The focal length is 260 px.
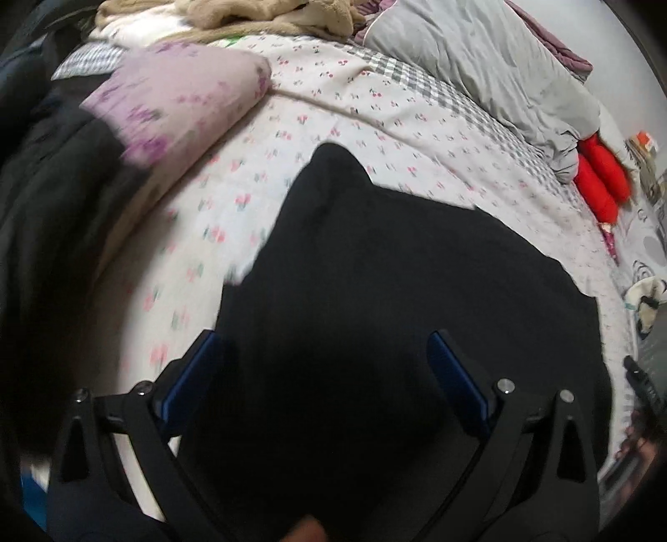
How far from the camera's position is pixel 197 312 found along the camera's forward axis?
16.3 centimetres

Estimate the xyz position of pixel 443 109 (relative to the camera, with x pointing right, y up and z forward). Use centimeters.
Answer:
(20.2, 27.0, 34.1)

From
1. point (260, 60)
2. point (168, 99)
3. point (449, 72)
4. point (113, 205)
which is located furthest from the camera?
point (449, 72)

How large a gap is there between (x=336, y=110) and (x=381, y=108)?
6.7cm

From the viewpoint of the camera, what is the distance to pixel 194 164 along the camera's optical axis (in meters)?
0.22

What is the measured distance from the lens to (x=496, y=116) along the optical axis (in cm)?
40.3

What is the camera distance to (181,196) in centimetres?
19.8

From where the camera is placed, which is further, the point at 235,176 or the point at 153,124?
the point at 235,176

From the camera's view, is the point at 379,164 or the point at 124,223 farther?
the point at 379,164

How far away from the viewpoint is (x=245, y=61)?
0.23 metres

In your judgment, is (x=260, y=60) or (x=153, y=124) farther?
(x=260, y=60)

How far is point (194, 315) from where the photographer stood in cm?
16.1

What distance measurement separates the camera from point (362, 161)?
0.28 metres

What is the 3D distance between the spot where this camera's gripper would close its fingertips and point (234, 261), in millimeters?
97

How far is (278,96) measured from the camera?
278 millimetres

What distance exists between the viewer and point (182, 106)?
7.01 inches

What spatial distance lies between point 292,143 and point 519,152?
524 mm

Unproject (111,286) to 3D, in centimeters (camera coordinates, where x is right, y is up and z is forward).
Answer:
(-16.8, -1.4, 15.0)

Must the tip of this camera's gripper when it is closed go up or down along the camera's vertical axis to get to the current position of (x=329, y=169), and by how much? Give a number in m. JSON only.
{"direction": "up", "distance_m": 0.124}

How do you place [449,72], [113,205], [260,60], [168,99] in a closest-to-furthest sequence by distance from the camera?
1. [113,205]
2. [168,99]
3. [260,60]
4. [449,72]

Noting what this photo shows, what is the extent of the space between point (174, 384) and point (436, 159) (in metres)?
0.37

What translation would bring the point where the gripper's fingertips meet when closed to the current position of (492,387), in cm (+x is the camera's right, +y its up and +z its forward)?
(5.9, -0.7, -6.2)

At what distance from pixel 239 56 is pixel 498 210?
419mm

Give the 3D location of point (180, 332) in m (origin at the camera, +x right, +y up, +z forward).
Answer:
(-0.099, -0.044, 0.153)

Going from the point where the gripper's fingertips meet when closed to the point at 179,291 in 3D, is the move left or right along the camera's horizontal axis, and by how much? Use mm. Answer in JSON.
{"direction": "left", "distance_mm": 105}

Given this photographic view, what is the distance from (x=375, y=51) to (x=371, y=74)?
0.15 m

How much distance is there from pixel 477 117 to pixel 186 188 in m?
0.55
